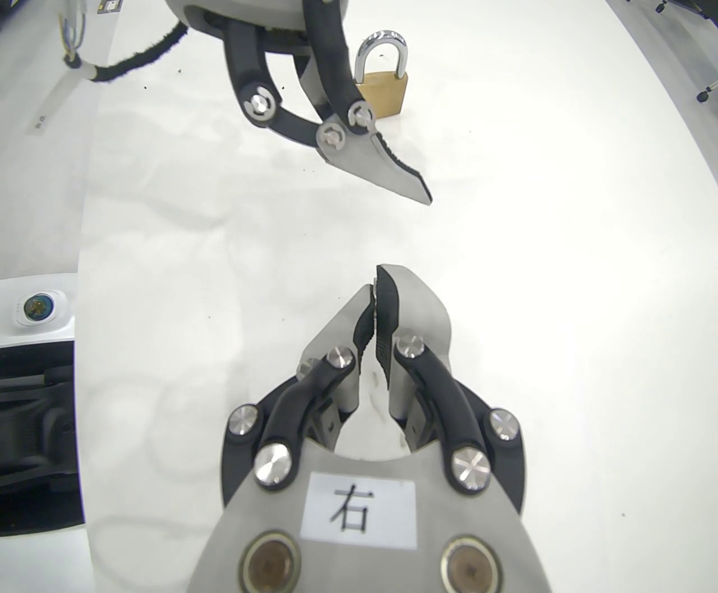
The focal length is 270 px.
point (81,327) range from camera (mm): 162
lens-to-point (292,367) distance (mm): 165
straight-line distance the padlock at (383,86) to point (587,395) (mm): 263
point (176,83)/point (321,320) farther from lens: point (176,83)
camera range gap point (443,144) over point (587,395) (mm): 40
